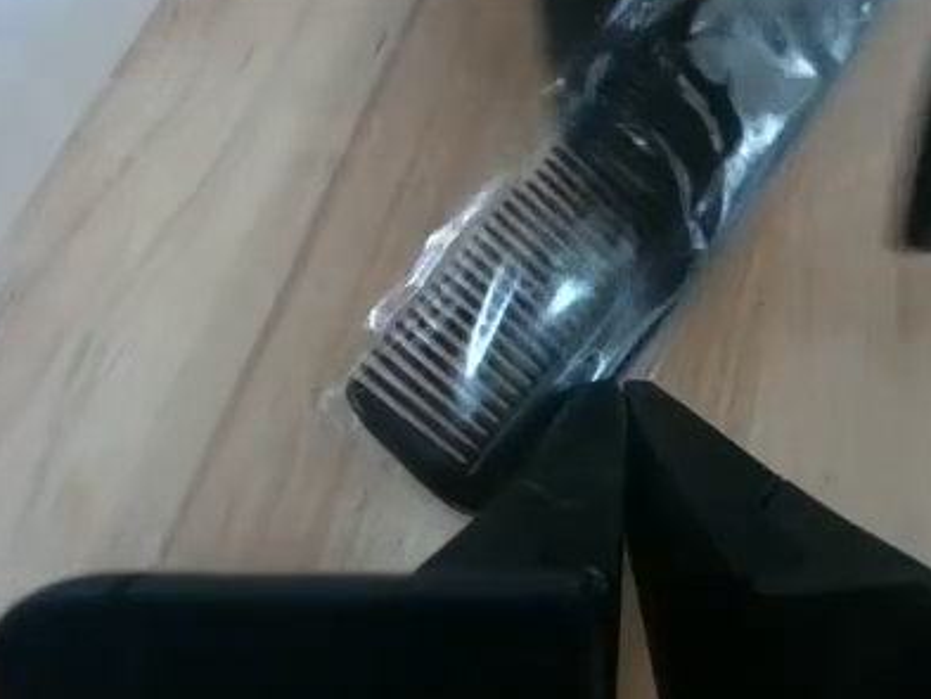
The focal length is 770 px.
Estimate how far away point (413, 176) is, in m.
0.132
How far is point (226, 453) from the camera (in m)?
0.113
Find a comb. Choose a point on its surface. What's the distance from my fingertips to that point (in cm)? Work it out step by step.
Where the fingertips would meet: pixel (633, 419), depth ~ 11.0 cm
Comb: pixel (695, 84), depth ~ 12.3 cm
Ahead = object depth - fingertip depth = 12.3 - 11.0 = 1.3 cm
Right of the fingertips ~ 1.1 cm
Down from the fingertips ~ -5.1 cm
Straight-line distance = sqrt(ahead**2 + right**2 + down**2) = sqrt(1.3**2 + 1.1**2 + (-5.1)**2) = 5.4 cm
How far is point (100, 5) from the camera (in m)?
0.156
